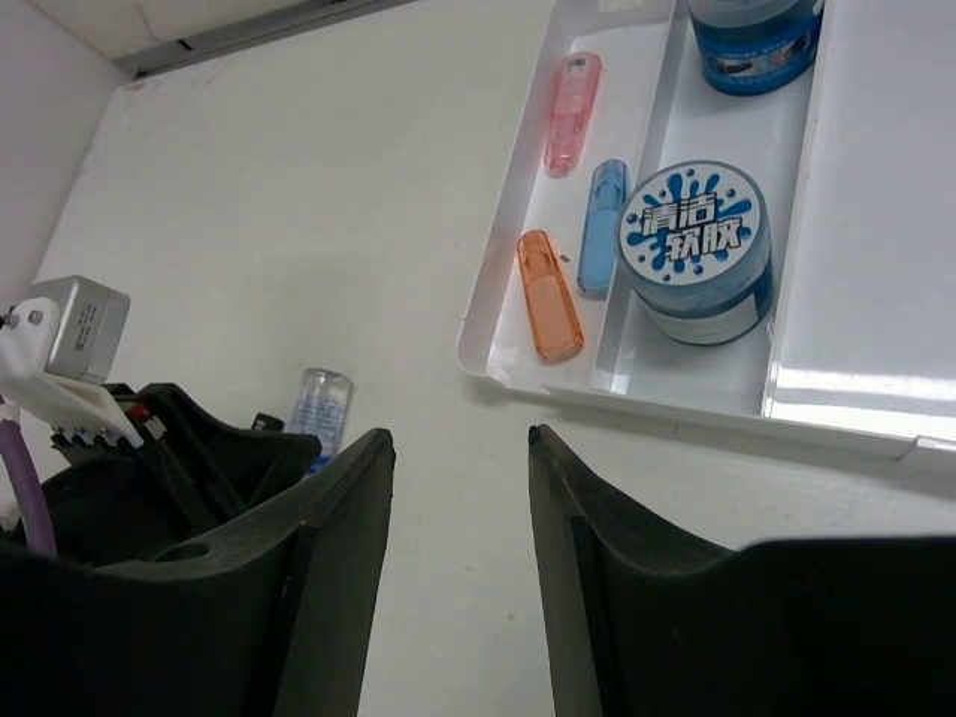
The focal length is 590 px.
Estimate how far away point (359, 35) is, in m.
0.534
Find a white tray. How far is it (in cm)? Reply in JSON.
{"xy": [855, 351], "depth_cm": 27.0}
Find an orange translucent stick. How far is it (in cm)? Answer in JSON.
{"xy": [556, 327], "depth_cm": 33.3}
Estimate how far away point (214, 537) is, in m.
0.082
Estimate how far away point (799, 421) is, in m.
0.251
